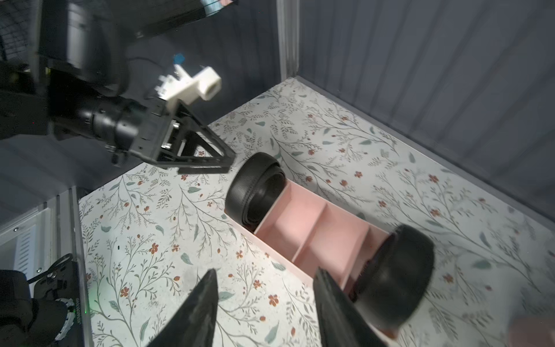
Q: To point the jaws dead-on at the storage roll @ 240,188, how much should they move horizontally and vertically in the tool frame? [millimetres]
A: left by 45 mm, then down by 68 mm
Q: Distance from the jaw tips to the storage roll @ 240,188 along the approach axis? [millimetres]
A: 191 mm
